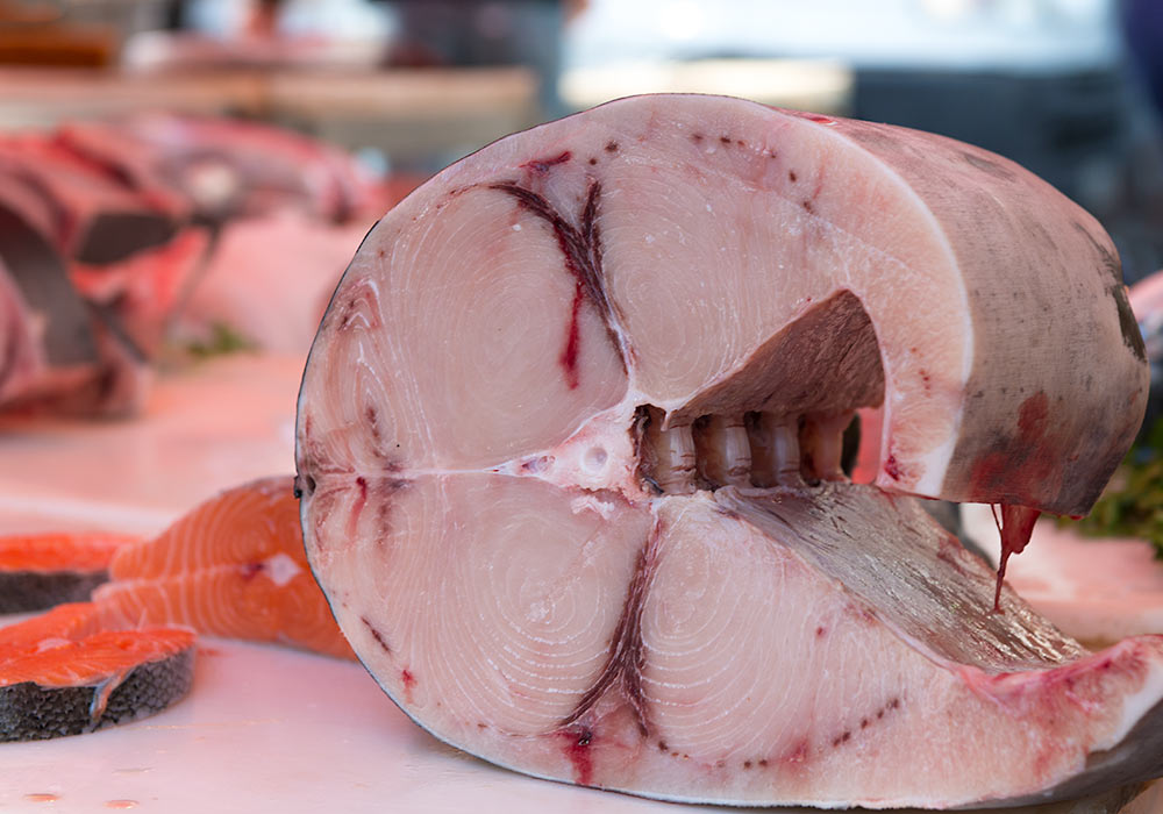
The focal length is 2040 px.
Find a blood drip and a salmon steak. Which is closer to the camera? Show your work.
Blood drip: pixel (1012, 537), depth ~ 88.9 cm
Salmon steak: pixel (228, 573), depth ~ 110.4 cm
Depths: 88.9 < 110.4
Closer: blood drip
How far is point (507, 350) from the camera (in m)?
0.912
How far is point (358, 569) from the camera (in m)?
0.931
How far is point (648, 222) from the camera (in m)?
0.883
